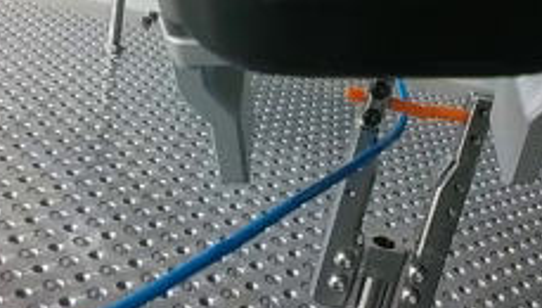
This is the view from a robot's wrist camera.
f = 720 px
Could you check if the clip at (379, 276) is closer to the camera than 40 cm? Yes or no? yes
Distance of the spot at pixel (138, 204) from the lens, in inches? 16.7 in
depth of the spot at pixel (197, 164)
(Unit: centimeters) 49.3 cm
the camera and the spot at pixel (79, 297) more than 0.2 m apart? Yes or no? yes
